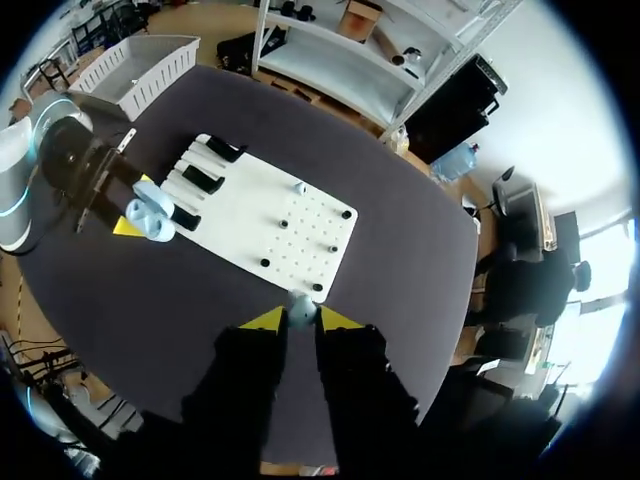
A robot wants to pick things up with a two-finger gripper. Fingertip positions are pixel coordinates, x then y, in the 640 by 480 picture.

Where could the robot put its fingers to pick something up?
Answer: [[196, 196], [212, 172]]

